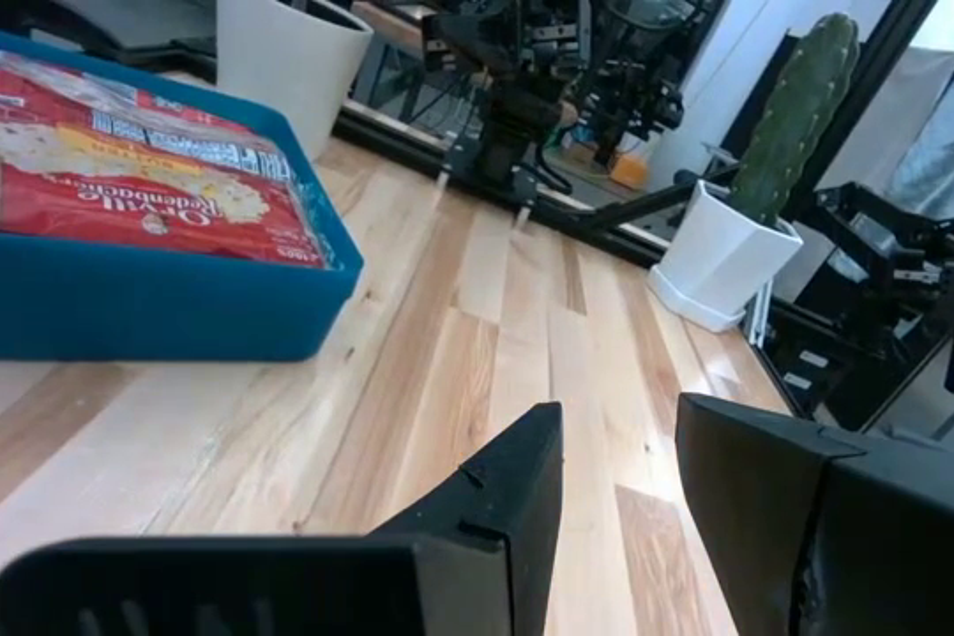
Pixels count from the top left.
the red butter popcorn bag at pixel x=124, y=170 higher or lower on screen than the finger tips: Higher
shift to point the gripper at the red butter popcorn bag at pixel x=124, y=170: Left by 24 centimeters; up by 3 centimeters
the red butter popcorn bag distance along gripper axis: 20 centimeters
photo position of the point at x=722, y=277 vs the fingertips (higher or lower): Higher
